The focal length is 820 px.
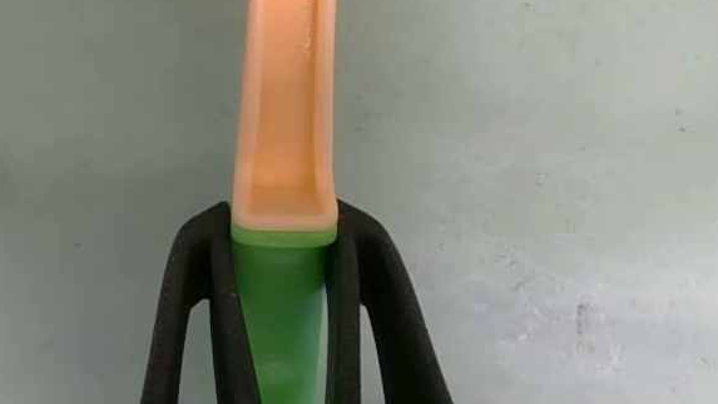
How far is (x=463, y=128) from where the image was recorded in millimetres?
150

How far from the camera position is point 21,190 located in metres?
0.141

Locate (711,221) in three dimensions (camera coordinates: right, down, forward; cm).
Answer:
(6.2, 0.4, 16.2)

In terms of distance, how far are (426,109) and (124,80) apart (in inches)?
2.07

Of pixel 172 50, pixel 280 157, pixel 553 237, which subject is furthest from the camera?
pixel 553 237

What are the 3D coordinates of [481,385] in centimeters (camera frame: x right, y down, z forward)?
(2.4, 3.7, 16.7)

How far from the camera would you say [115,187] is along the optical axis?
0.470ft

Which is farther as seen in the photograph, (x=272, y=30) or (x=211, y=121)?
(x=211, y=121)

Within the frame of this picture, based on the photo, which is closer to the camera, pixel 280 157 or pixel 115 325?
pixel 280 157

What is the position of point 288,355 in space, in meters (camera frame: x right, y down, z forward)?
(-0.010, 0.022, 0.118)

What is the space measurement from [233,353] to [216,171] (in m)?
0.056

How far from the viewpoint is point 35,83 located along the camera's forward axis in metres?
0.136

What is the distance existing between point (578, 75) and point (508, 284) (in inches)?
1.55

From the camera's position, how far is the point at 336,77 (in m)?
0.144

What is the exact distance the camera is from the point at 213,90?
0.141 m

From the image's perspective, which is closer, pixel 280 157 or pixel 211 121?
pixel 280 157

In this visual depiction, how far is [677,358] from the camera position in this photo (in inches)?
6.71

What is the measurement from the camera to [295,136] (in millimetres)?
106

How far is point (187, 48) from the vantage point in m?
0.138

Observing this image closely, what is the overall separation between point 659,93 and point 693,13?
14 mm

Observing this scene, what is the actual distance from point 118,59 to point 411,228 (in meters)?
0.061

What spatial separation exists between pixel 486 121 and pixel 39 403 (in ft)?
0.333

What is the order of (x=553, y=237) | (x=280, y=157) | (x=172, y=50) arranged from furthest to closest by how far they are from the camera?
1. (x=553, y=237)
2. (x=172, y=50)
3. (x=280, y=157)
